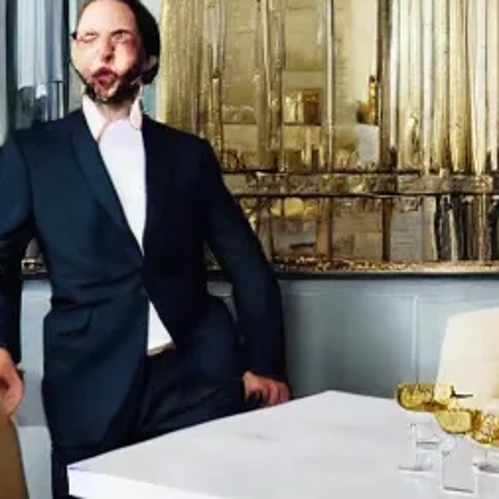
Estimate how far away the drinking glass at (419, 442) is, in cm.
187.2
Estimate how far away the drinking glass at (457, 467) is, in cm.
177.9
